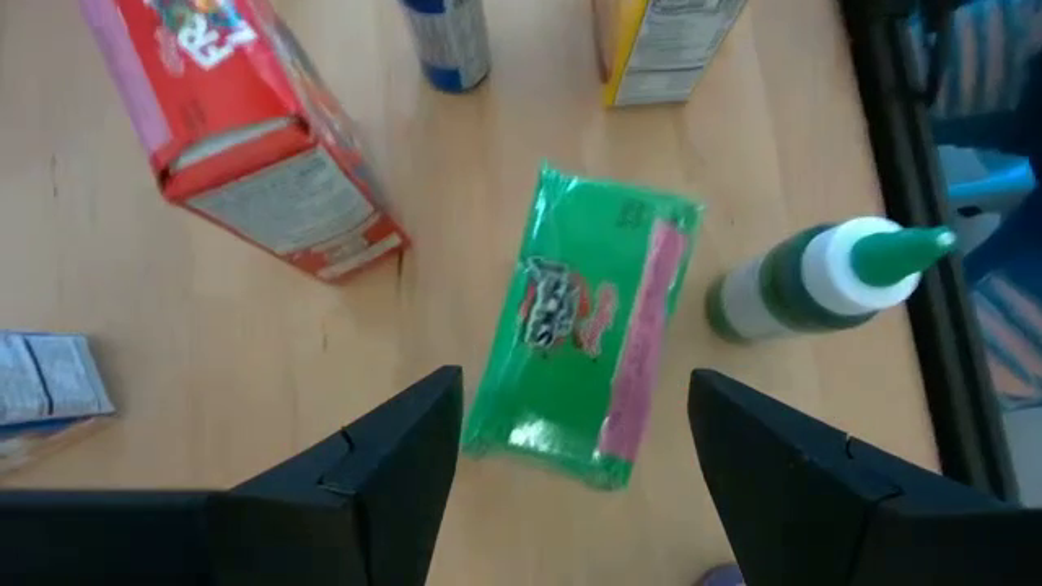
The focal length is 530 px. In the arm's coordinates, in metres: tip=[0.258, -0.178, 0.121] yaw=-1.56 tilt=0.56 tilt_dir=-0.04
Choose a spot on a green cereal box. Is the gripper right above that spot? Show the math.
Green cereal box: pixel (590, 331)
Spot straight below the gripper: (572, 390)
Offset right in the picture: about 0.004 m
Offset up in the picture: about 0.013 m
Picture right, in the arm's axes = (cos(yaw), sin(yaw)) = (cos(-1.56), sin(-1.56)) = (0.011, -1.000)
Picture up, in the arm's axes = (-sin(yaw), cos(yaw)) = (1.000, 0.011)
Move = offset right * picture right + offset up * picture up = 0.004 * (0.011, -1.000) + 0.013 * (1.000, 0.011) = (0.013, -0.004) m
New position = tip + move = (0.258, -0.178) + (0.013, -0.004) = (0.271, -0.182) m
Length of the move = sqrt(0.013^2 + (-0.004)^2) = 0.014 m
Lined up (within 0.02 m)? 0.014 < 0.02, so yes
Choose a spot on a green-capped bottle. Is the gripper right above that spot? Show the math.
Green-capped bottle: pixel (823, 282)
Spot straight below the gripper: (572, 390)
Offset right in the picture: about 0.077 m
Offset up in the picture: about 0.032 m
Picture right, in the arm's axes = (cos(yaw), sin(yaw)) = (cos(-1.56), sin(-1.56)) = (0.011, -1.000)
Picture up, in the arm's axes = (-sin(yaw), cos(yaw)) = (1.000, 0.011)
Move = offset right * picture right + offset up * picture up = 0.077 * (0.011, -1.000) + 0.032 * (1.000, 0.011) = (0.033, -0.077) m
New position = tip + move = (0.258, -0.178) + (0.033, -0.077) = (0.291, -0.255) m
Length of the move = sqrt(0.033^2 + (-0.077)^2) = 0.084 m
Lined up (within 0.02 m)? 0.084 >= 0.02, so no
